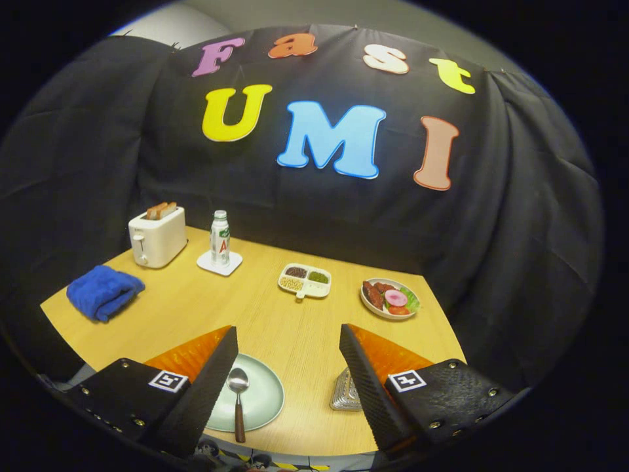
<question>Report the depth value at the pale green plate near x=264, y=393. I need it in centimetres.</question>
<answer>The camera is 25.5 cm from the pale green plate near x=264, y=393.</answer>
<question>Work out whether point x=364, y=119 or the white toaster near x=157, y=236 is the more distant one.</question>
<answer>Probably point x=364, y=119.</answer>
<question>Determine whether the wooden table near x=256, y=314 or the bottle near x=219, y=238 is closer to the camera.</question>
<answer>Going with the wooden table.</answer>
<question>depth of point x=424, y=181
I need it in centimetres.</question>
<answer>68.8 cm.</answer>
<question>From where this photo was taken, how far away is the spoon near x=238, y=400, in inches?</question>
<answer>The depth is 9.0 in.</answer>
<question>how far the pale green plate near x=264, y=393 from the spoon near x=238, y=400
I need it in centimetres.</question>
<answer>I get 4.6 cm.</answer>
